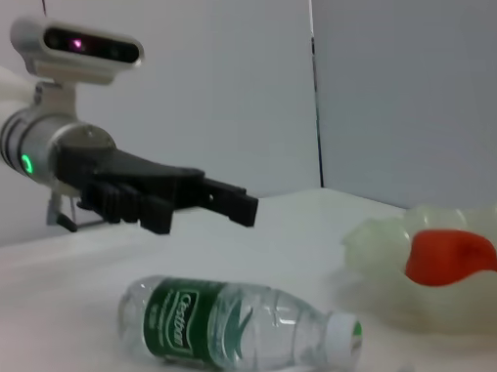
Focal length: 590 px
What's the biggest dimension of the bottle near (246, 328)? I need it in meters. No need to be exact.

0.18 meters

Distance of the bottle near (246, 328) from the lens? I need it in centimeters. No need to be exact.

40 centimeters

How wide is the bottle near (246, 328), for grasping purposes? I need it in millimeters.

59 millimeters

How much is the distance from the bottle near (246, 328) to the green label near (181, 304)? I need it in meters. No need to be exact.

0.05 meters

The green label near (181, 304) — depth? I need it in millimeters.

417 millimeters

